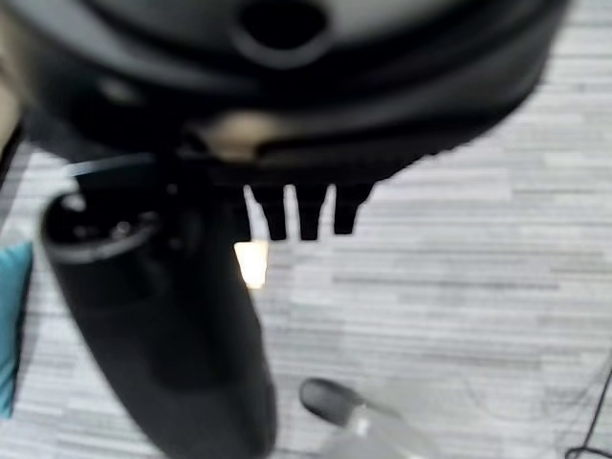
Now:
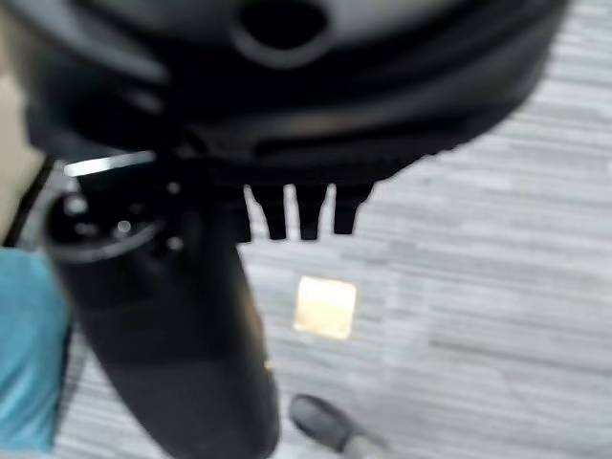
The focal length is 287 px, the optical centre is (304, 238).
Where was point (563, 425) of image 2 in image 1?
[442, 337]
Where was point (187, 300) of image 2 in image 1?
on the gripper
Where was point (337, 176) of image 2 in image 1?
on the gripper
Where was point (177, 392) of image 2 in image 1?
on the gripper
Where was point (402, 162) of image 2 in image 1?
on the gripper
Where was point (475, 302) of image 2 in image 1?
[364, 243]
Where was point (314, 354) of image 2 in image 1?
hidden
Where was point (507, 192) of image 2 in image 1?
hidden
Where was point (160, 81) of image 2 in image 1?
on the gripper
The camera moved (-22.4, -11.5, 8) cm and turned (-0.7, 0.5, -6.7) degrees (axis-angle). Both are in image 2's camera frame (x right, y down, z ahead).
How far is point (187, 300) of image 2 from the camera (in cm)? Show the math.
Match in image 1: it moves with the camera, so can't triangulate
Depth ≈ 7.0 cm
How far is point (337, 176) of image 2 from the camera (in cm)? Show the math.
Match in image 1: it moves with the camera, so can't triangulate
Depth ≈ 7.7 cm
